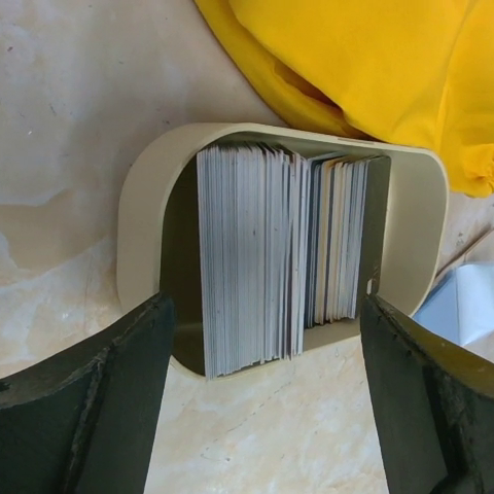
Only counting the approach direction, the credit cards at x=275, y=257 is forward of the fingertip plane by 0.035 meters.
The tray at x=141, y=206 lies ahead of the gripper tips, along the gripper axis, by 0.029 meters.
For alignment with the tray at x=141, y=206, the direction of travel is left.
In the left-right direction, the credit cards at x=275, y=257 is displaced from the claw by 0.004 meters right.
